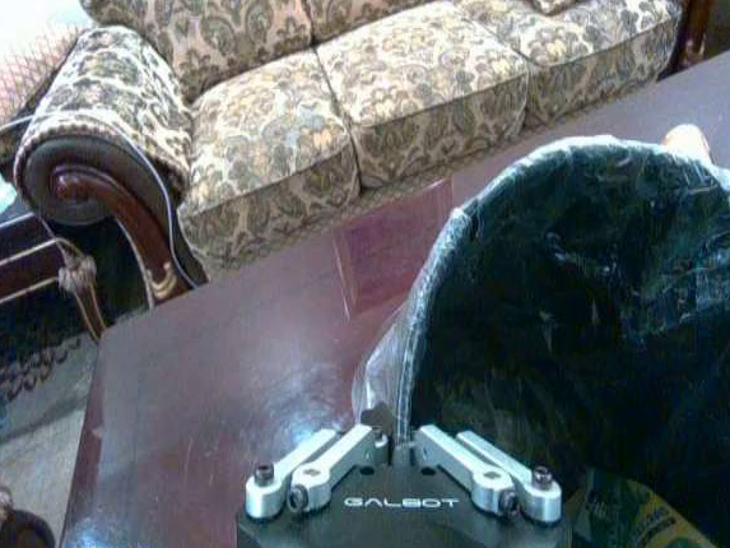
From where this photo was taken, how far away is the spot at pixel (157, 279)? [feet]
4.2 feet.
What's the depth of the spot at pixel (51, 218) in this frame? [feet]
3.6 feet.
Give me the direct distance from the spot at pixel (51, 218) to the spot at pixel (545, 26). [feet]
5.0 feet.
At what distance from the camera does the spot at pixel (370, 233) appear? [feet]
2.8 feet.
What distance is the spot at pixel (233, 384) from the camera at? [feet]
2.3 feet.
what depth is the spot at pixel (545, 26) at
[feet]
4.3 feet.
